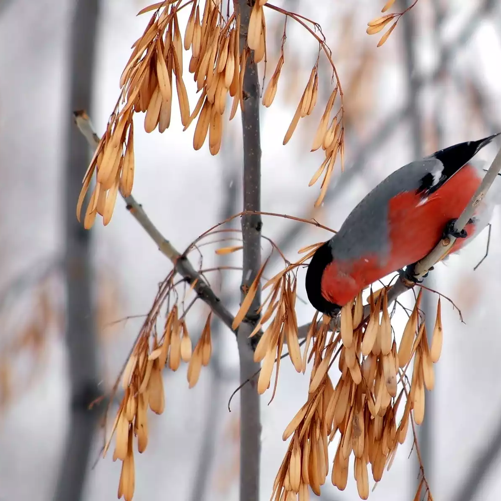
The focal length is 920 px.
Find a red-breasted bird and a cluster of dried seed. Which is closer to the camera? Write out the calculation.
Red-breasted bird: at (415, 222), depth ≈ 49.5 cm
Cluster of dried seed: at (355, 393), depth ≈ 40.2 cm
Depths: 40.2 < 49.5
Closer to the camera: cluster of dried seed
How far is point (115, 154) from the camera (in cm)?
37.4
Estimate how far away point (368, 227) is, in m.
0.49
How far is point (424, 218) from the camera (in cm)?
49.7
